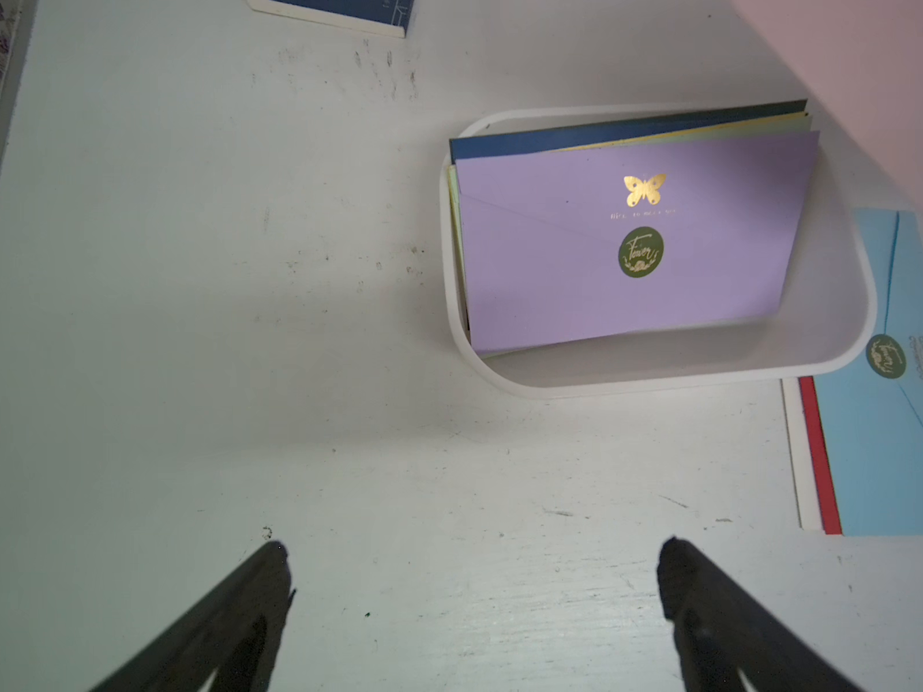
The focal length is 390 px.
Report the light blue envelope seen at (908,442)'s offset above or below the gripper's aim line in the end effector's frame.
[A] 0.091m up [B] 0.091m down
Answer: B
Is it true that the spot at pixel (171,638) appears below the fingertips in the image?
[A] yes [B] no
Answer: A
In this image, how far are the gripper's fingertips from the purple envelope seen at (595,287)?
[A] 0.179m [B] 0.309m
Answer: A
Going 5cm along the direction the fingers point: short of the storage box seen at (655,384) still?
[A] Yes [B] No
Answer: A
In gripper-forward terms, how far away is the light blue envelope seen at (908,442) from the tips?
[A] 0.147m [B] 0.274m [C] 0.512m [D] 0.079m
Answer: A
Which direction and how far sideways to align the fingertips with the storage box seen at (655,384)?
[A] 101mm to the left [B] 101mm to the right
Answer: B
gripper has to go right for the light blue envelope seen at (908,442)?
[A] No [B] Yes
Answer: B
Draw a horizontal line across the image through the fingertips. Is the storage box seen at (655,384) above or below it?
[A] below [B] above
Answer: B
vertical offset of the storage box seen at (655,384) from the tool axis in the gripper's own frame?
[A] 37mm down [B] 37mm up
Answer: A
